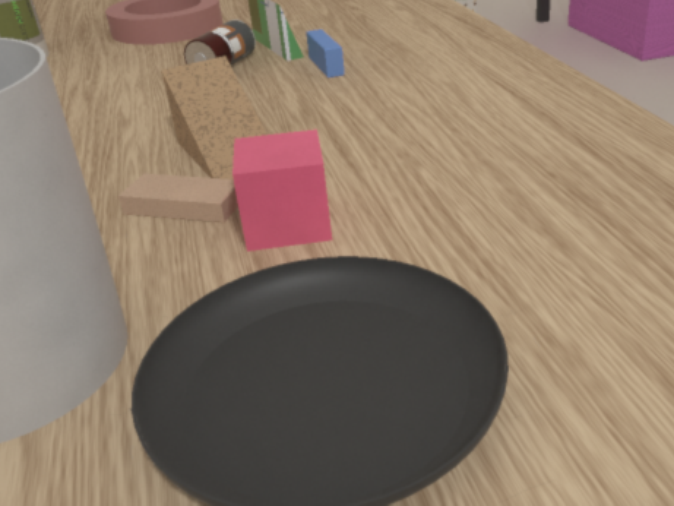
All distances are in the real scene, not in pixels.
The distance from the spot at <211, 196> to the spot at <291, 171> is 0.07 metres.
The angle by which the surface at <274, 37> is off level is 90 degrees.
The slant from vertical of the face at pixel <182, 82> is 57 degrees.
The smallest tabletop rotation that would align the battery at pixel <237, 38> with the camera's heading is 28 degrees.
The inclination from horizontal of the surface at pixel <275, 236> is 90 degrees.
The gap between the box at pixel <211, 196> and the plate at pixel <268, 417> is 0.08 metres.
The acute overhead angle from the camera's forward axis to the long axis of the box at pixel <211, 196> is 69 degrees.
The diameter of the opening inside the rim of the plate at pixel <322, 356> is 0.14 metres.
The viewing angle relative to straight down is 58 degrees.
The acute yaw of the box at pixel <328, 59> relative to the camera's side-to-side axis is 73 degrees.
